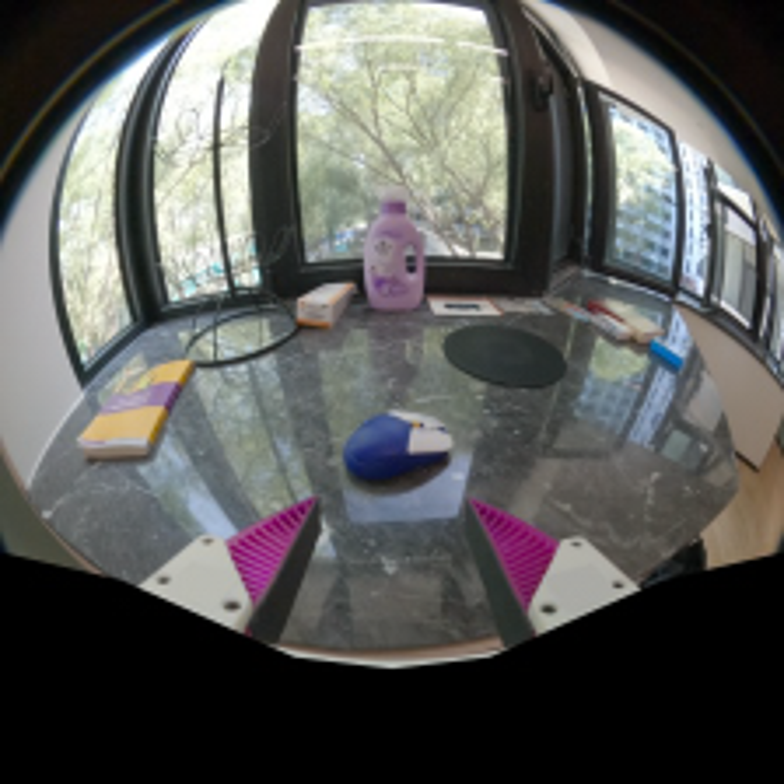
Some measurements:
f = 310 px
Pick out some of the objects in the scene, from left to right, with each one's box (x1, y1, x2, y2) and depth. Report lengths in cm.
1. black wire stand: [186, 228, 298, 368], 73.3 cm
2. small white orange box: [298, 284, 357, 329], 56.3 cm
3. blue and white mouse: [343, 410, 452, 480], 27.5 cm
4. purple detergent bottle: [364, 186, 424, 312], 61.5 cm
5. white card: [427, 298, 500, 315], 67.2 cm
6. black round mat: [444, 326, 567, 388], 48.1 cm

